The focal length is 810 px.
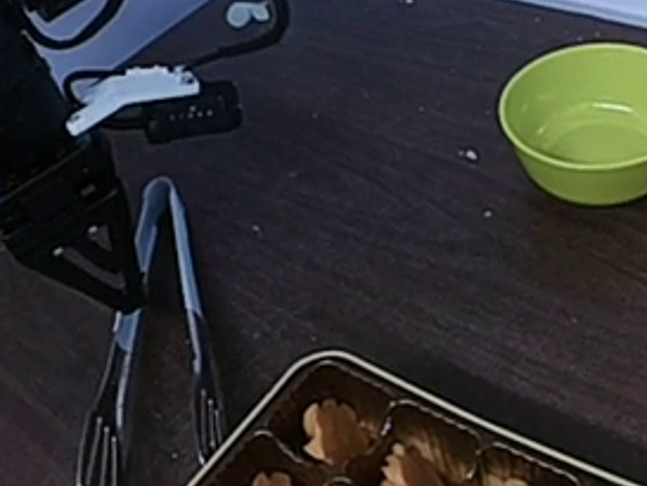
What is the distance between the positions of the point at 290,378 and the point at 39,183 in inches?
5.89

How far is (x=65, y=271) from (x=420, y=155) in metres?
0.235

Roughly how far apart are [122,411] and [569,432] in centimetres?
23.3

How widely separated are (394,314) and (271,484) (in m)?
0.131

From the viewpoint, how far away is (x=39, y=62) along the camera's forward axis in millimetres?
363

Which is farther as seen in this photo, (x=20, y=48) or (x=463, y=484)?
(x=20, y=48)

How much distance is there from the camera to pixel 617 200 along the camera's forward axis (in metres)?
0.418

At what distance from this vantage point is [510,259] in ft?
1.413

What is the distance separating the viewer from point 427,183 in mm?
491

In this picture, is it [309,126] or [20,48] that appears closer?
[20,48]

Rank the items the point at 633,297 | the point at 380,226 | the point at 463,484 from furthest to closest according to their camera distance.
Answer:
the point at 380,226 > the point at 633,297 > the point at 463,484

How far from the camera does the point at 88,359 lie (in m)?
0.461

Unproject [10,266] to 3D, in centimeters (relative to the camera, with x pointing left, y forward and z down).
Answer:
(21.9, 54.0, 2.2)

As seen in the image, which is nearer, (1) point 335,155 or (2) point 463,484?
(2) point 463,484

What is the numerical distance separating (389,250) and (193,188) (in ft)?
0.526

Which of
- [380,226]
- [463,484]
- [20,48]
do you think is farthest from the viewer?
[380,226]

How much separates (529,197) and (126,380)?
0.254 meters

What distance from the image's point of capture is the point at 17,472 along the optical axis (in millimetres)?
415

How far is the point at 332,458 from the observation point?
32.9 cm

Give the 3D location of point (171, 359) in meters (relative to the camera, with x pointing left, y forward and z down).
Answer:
(0.085, 0.447, 0.066)

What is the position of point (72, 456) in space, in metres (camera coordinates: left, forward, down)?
(0.136, 0.414, 0.117)

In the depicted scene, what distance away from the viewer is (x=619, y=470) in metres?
0.329

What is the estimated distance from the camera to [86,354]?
465mm
